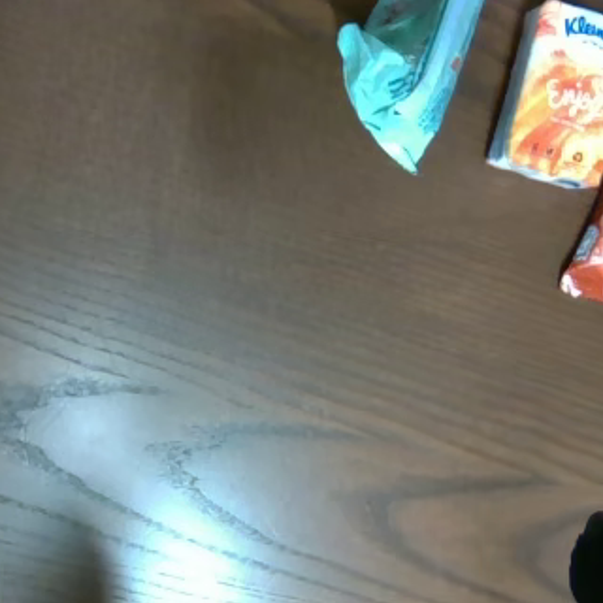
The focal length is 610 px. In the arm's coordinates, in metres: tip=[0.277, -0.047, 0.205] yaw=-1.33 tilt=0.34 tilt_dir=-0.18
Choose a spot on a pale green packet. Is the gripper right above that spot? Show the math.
Pale green packet: pixel (402, 53)
Going straight down, the gripper lands at: (216, 334)
Error right in the picture: about 0.078 m
Error up in the picture: about 0.129 m
Picture right, in the arm's axes = (cos(yaw), sin(yaw)) = (cos(-1.33), sin(-1.33)) = (0.238, -0.971)
Picture up, in the arm's axes = (-sin(yaw), cos(yaw)) = (0.971, 0.238)
Move = error right * picture right + error up * picture up = 0.078 * (0.238, -0.971) + 0.129 * (0.971, 0.238) = (0.144, -0.045) m
Goal = tip + move = (0.277, -0.047) + (0.144, -0.045) = (0.421, -0.092) m
Length of the move = sqrt(0.144^2 + (-0.045)^2) = 0.151 m
Lined up (within 0.02 m)? 0.151 >= 0.02, so no
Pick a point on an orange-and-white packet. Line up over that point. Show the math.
Orange-and-white packet: pixel (553, 140)
Going straight down, the gripper lands at: (216, 334)
Error right in the picture: about 0.153 m
Error up in the picture: about 0.095 m
Picture right, in the arm's axes = (cos(yaw), sin(yaw)) = (cos(-1.33), sin(-1.33)) = (0.238, -0.971)
Picture up, in the arm's axes = (-sin(yaw), cos(yaw)) = (0.971, 0.238)
Move = error right * picture right + error up * picture up = 0.153 * (0.238, -0.971) + 0.095 * (0.971, 0.238) = (0.129, -0.126) m
Goal = tip + move = (0.277, -0.047) + (0.129, -0.126) = (0.406, -0.173) m
Length of the move = sqrt(0.129^2 + (-0.126)^2) = 0.180 m
Lined up before moving (within 0.02 m)? 0.180 >= 0.02, so no
